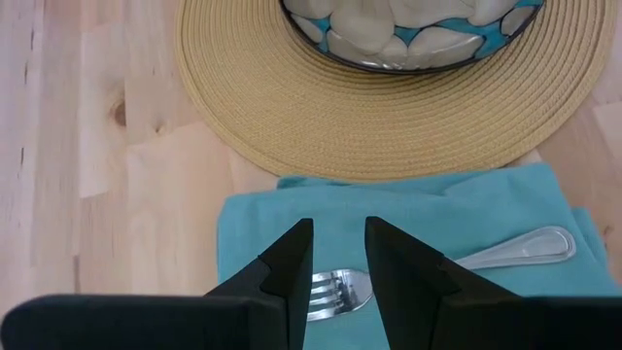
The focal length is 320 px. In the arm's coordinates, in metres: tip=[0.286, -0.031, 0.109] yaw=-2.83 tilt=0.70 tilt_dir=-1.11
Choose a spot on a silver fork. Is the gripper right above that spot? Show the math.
Silver fork: pixel (334, 291)
Going straight down, the gripper lands at: (349, 260)
Gap right in the image: about -0.010 m
Gap up in the image: about -0.019 m
Image right, in the arm's axes = (cos(yaw), sin(yaw)) = (cos(-2.83), sin(-2.83)) = (-0.952, -0.307)
Image up, in the arm's axes = (-sin(yaw), cos(yaw)) = (0.307, -0.952)
Move = gap right * image right + gap up * image up = -0.010 * (-0.952, -0.307) + (-0.019) * (0.307, -0.952) = (0.004, 0.021) m
Goal = tip + move = (0.286, -0.031) + (0.004, 0.021) = (0.290, -0.010) m
Length of the move = sqrt(0.004^2 + 0.021^2) = 0.021 m
Lined up (within 0.02 m)? 0.021 >= 0.02, so no
